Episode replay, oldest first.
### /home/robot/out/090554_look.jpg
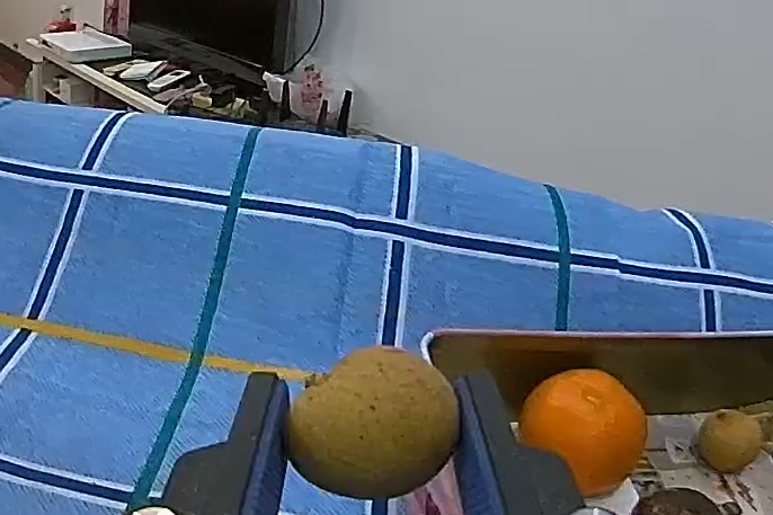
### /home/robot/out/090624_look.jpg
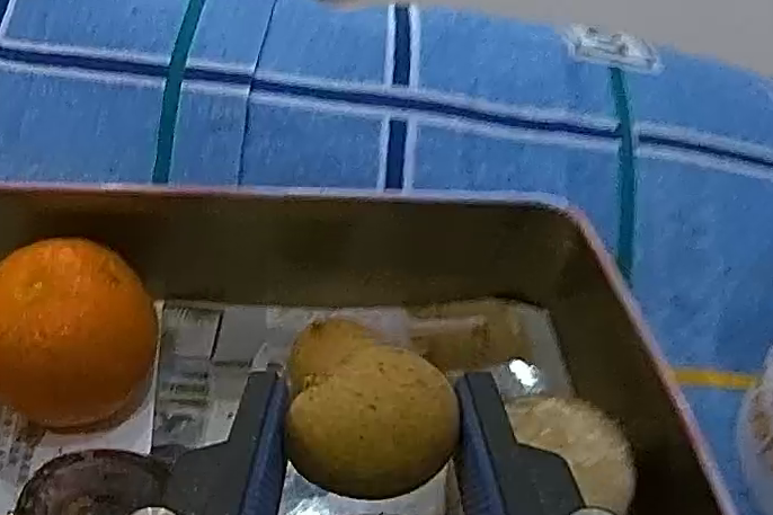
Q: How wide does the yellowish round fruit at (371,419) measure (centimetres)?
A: 2.8
